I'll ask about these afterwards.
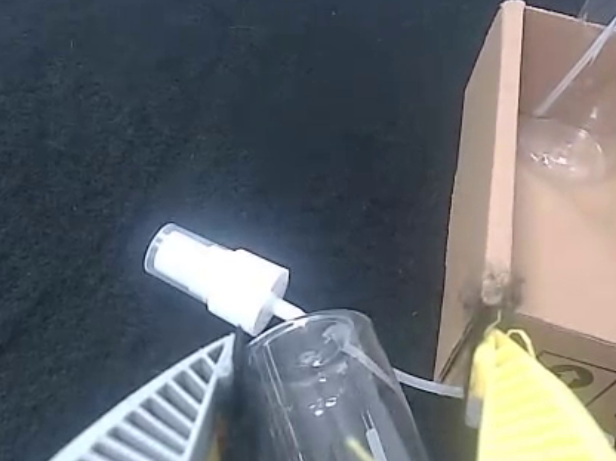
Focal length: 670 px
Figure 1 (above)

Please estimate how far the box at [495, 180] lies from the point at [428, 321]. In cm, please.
~5.8 cm
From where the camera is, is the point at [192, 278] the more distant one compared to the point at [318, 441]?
Yep
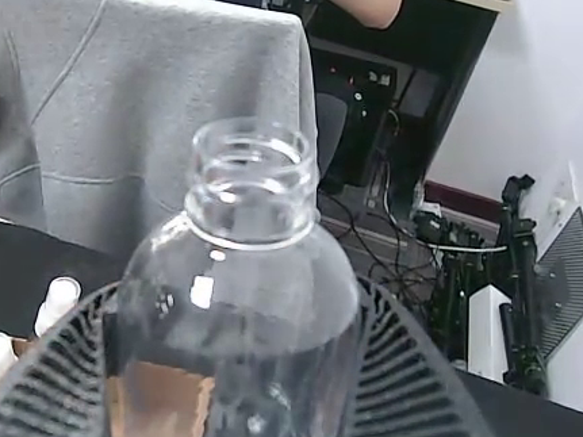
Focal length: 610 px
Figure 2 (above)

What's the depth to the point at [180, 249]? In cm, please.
~11.3 cm
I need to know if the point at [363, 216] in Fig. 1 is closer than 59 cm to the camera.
Yep
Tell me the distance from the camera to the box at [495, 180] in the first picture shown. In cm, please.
~20.7 cm
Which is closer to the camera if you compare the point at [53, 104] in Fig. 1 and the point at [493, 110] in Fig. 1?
The point at [493, 110] in Fig. 1
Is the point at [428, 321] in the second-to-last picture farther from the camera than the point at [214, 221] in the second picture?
Yep
